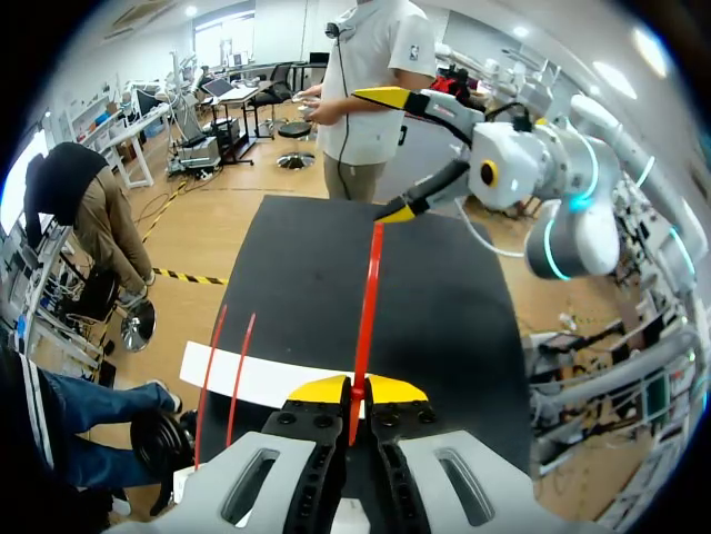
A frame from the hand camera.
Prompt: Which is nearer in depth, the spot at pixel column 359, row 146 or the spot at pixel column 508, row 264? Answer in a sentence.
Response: Of the spot at pixel column 359, row 146 and the spot at pixel column 508, row 264, nearest the camera position is the spot at pixel column 359, row 146.

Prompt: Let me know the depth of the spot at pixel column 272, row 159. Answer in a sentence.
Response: In camera coordinates, the spot at pixel column 272, row 159 has a depth of 81.6 in.

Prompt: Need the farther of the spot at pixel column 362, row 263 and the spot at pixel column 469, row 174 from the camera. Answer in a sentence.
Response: Between the spot at pixel column 362, row 263 and the spot at pixel column 469, row 174, the one lying at greater depth is the spot at pixel column 362, row 263.

